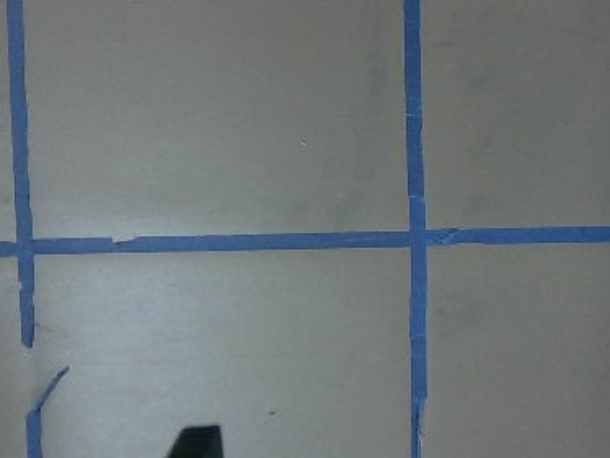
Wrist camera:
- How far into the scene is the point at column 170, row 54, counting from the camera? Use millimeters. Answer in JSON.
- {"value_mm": 473}
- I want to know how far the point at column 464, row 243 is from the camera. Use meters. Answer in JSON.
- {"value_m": 0.471}
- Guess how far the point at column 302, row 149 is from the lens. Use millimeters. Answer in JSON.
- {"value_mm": 473}
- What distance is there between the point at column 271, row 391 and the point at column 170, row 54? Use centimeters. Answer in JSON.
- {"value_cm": 22.2}
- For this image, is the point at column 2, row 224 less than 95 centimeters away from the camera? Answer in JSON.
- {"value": true}
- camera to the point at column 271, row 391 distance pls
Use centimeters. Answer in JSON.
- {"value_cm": 50.1}
